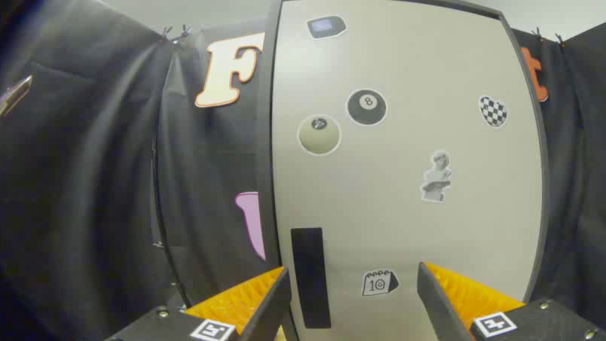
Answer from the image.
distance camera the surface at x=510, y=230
3.6 inches
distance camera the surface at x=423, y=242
3.8 inches
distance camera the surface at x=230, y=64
12.6 inches
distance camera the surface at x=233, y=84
12.5 inches
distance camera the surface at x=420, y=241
3.9 inches
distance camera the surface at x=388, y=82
4.0 inches
